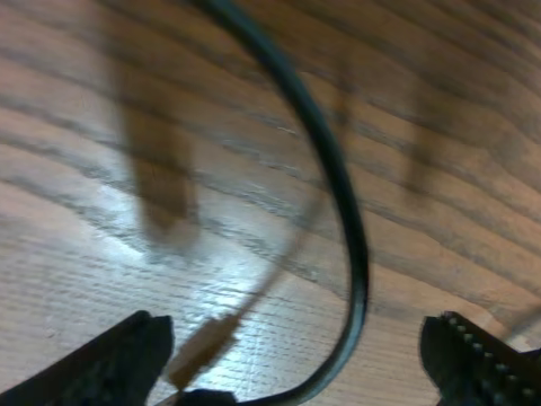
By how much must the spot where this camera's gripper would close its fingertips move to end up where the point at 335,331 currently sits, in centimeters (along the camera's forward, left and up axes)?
(4.3, -1.8, -1.5)

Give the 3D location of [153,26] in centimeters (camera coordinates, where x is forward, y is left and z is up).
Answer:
(9.0, 2.8, 4.3)

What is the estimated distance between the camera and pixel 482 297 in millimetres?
138

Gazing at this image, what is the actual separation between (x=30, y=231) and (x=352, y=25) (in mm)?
107

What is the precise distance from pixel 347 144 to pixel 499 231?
0.223 feet

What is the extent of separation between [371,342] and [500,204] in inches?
2.80

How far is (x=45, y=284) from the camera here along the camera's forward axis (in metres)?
0.12

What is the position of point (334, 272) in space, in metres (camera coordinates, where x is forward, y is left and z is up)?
(0.126, -0.022, -0.024)

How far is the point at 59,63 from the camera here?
9.2 centimetres

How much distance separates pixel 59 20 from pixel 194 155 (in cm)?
4.3

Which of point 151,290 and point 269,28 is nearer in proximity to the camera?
point 269,28

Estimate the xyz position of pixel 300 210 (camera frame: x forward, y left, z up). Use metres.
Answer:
(0.115, -0.010, -0.002)

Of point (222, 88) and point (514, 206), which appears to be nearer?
point (222, 88)

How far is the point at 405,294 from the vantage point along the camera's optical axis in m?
0.13

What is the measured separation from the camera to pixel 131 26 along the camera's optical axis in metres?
0.09

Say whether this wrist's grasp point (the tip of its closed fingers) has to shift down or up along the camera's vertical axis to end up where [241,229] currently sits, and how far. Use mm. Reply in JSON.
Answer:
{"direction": "up", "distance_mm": 26}

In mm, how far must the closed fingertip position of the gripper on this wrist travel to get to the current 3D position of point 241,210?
39

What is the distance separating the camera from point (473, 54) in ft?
0.32

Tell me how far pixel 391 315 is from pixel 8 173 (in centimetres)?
13.2

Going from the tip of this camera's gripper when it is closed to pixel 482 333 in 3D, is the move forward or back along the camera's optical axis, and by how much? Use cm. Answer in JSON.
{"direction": "back", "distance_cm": 1.9}

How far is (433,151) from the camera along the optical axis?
0.360ft

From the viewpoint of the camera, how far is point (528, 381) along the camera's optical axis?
58mm

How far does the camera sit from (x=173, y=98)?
3.85 inches

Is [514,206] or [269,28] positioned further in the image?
[514,206]

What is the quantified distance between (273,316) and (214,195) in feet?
0.17
